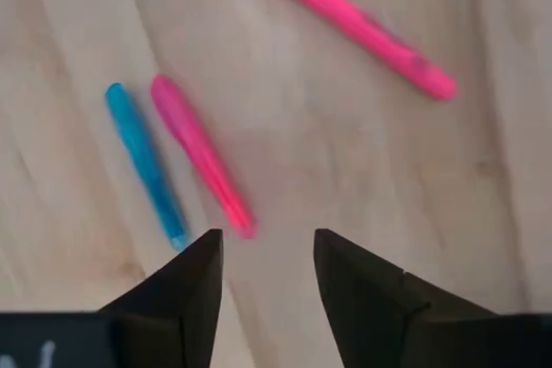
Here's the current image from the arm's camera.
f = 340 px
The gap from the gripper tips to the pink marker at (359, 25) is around 96 mm.
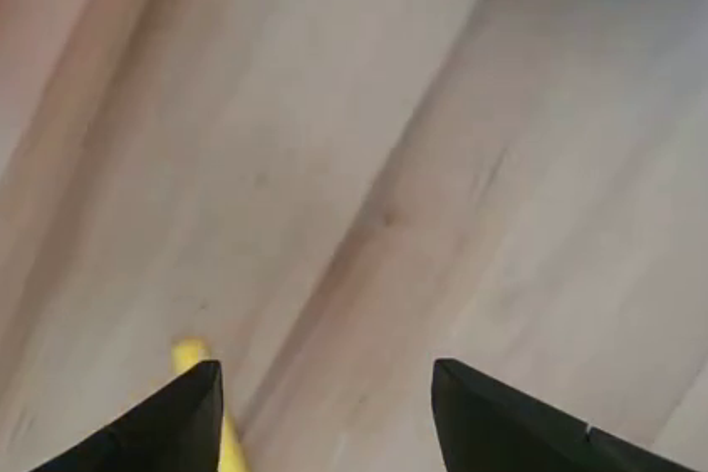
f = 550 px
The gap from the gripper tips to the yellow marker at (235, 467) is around 73 mm.
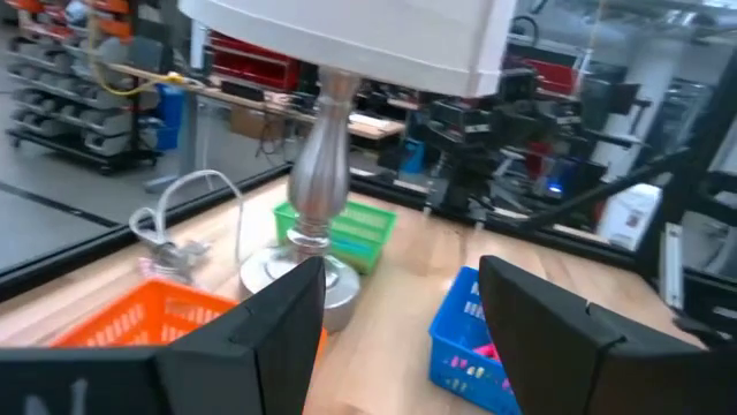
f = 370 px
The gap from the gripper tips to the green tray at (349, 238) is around 372 mm.
